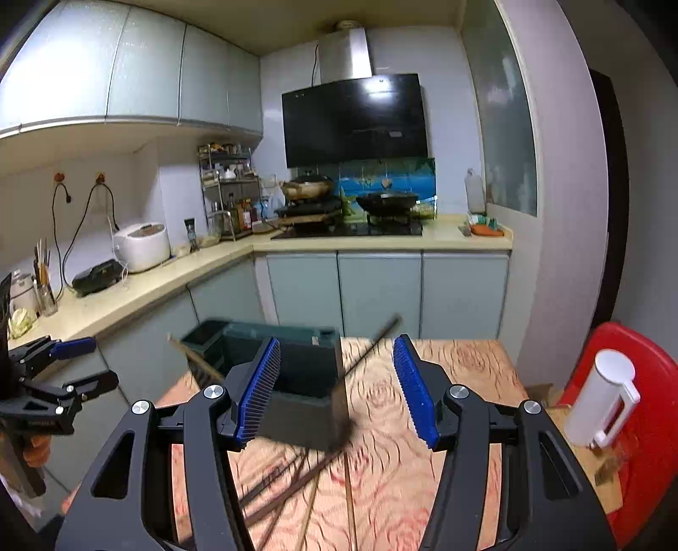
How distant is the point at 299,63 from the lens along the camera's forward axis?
4.352 ft

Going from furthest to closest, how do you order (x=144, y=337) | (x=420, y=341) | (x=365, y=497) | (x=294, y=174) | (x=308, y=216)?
(x=294, y=174) → (x=308, y=216) → (x=144, y=337) → (x=420, y=341) → (x=365, y=497)

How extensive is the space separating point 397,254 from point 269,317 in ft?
2.51

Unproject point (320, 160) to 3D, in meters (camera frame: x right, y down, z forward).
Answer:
(-0.099, -0.703, 1.447)

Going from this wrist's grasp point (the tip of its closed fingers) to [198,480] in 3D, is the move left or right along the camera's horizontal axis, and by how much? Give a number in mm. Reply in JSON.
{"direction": "left", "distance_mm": 34}

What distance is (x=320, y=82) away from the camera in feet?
4.36

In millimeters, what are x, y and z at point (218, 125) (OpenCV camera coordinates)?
(-671, -858, 1178)

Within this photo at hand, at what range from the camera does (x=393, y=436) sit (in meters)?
0.32

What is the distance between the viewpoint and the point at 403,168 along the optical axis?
1.43 meters

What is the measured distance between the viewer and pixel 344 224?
145.7cm

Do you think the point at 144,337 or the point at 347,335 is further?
the point at 347,335

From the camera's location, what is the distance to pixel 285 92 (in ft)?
4.73

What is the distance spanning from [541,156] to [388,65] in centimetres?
120.3

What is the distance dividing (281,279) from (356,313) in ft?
1.32

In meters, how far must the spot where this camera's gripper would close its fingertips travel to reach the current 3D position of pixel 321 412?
0.18

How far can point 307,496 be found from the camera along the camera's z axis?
232 millimetres

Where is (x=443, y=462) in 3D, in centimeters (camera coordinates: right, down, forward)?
(13.8, 23.9, 25.6)

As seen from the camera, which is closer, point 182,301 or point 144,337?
point 144,337

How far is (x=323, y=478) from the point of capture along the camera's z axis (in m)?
0.26

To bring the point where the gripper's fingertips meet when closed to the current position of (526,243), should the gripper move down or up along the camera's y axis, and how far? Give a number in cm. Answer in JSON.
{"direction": "up", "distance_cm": 15.9}

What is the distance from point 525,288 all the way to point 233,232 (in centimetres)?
142.7

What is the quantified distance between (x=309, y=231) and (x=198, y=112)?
35.90 inches

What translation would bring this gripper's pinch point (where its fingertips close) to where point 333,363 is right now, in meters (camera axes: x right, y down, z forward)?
(-0.005, 0.061, 0.158)

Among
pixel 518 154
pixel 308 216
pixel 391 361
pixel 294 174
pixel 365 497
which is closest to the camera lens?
pixel 365 497

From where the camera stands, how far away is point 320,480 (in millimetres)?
257

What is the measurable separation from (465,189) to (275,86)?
1.46m

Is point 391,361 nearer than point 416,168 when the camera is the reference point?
Yes
